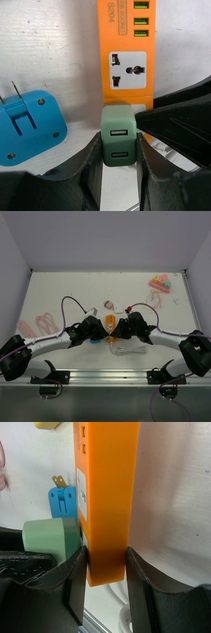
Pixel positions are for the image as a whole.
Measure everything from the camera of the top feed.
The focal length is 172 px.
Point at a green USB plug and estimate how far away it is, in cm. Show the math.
Location: (118, 134)
Opposite edges: (117, 104), (120, 166)
Size in pixels = sqrt((120 - 117)**2 + (166 - 104)**2) = 62 px
Physical size ~ 4.9 cm
Distance = focal length * physical size / size in pixels = 172 * 4.9 / 62 = 13.6 cm
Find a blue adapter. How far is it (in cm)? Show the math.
Location: (23, 125)
Opposite edges: (18, 95), (30, 158)
Size in pixels = sqrt((30 - 18)**2 + (158 - 95)**2) = 64 px
Physical size ~ 5.9 cm
Distance = focal length * physical size / size in pixels = 172 * 5.9 / 64 = 15.9 cm
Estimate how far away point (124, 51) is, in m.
0.147
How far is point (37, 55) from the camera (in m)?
0.158
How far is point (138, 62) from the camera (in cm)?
15.2
